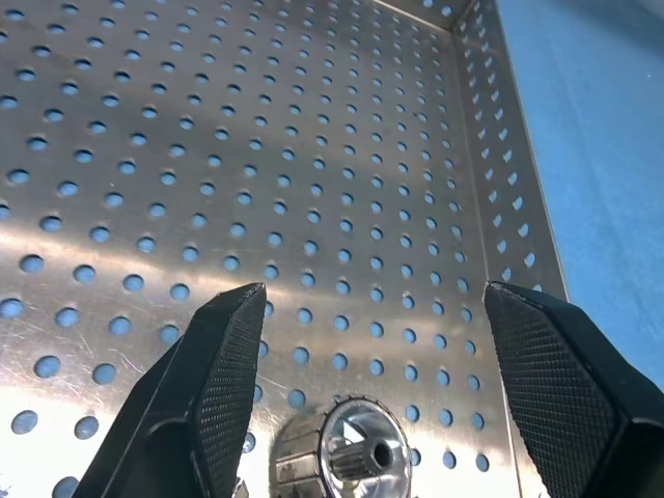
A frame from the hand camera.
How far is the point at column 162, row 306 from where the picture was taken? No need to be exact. 170 millimeters
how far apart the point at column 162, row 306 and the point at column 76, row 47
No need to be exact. 145 millimeters
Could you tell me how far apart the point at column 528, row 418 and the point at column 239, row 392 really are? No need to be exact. 59 millimeters
